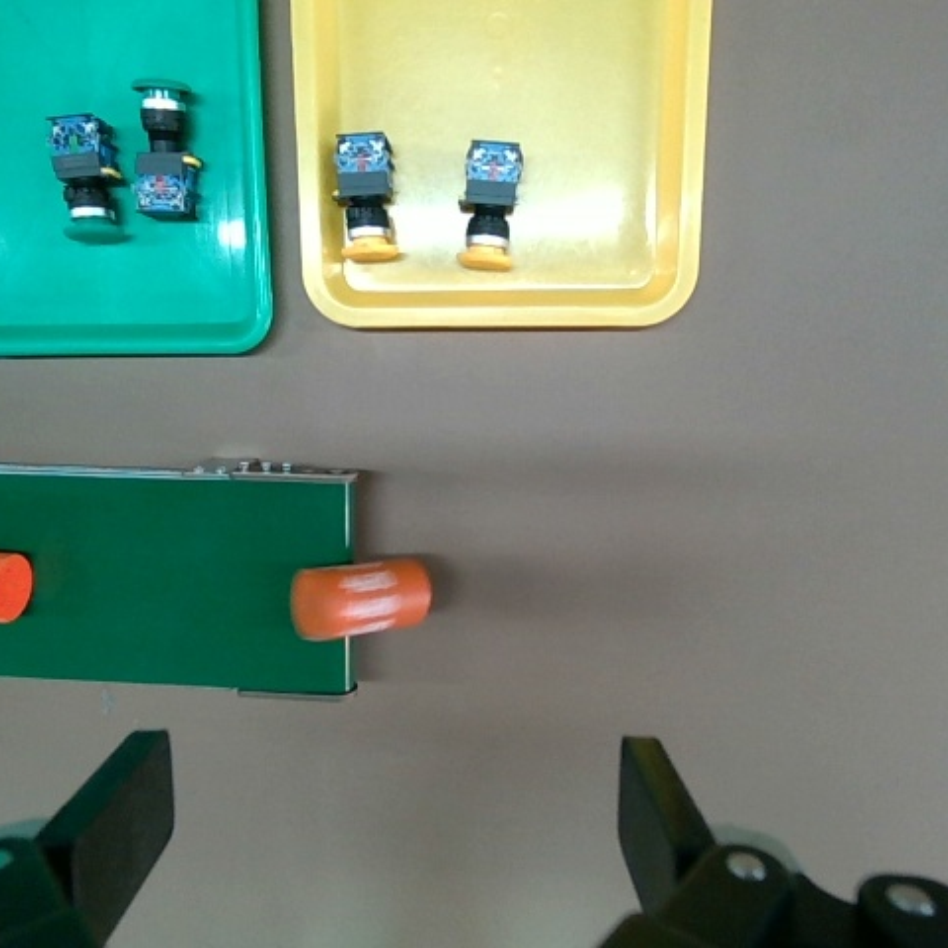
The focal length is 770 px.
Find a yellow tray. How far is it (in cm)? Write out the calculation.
Pixel: (595, 87)
Opposite edges: (299, 163), (702, 163)
Apparent span = 702 − 299 = 403 px
Actual span ≈ 26.5 cm
Distance from the camera = focal length × actual span / apparent span = 770 × 26.5 / 403 = 50.6 cm
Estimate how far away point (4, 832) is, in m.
0.65
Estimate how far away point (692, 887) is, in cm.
10.1
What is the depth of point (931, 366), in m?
0.54
